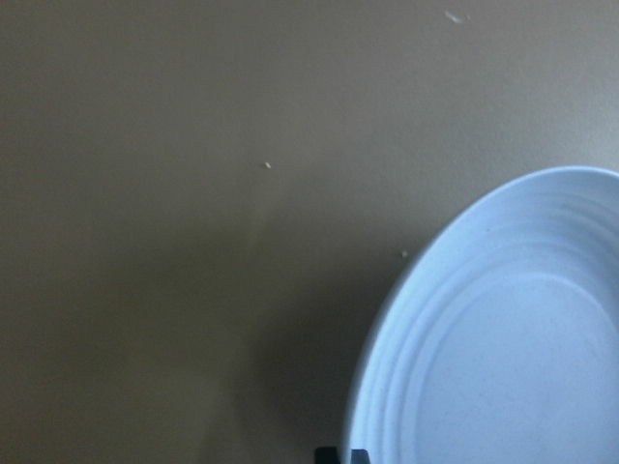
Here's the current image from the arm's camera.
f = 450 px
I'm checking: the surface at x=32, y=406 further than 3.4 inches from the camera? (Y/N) Y.
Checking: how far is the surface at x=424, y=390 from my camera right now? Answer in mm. 187 millimeters.
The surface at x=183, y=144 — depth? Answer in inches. 7.6 inches.
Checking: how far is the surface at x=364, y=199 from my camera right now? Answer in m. 0.220 meters.
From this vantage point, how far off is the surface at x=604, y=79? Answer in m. 0.273 meters.
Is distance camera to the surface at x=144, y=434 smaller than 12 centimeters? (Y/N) N.
